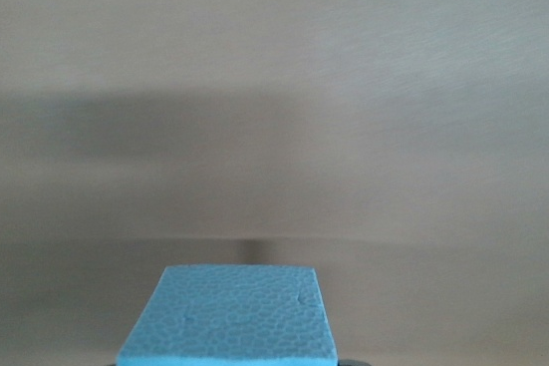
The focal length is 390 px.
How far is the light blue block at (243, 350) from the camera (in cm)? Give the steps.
Physical size: about 5.6 cm
Edge pixels: (121, 350), (335, 350)
Size in pixels = 335 - 121 = 214 px
Depth = focal length * physical size / size in pixels = 390 * 5.6 / 214 = 10.2 cm
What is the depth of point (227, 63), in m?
0.174
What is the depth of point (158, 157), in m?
0.187
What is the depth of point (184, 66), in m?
0.175
